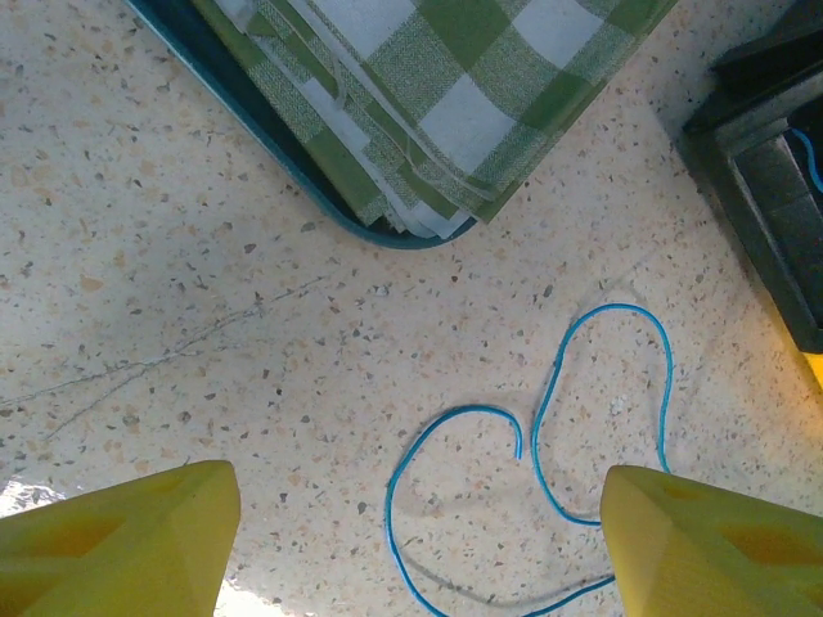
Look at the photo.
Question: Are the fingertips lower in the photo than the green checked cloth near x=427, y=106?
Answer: Yes.

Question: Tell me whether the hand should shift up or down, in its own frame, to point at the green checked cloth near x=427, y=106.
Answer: To aim directly at the green checked cloth near x=427, y=106, the end effector must shift, in its own frame, up.

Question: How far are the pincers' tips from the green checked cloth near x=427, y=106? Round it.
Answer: The distance separating the green checked cloth near x=427, y=106 from the fingertips is 12 cm.

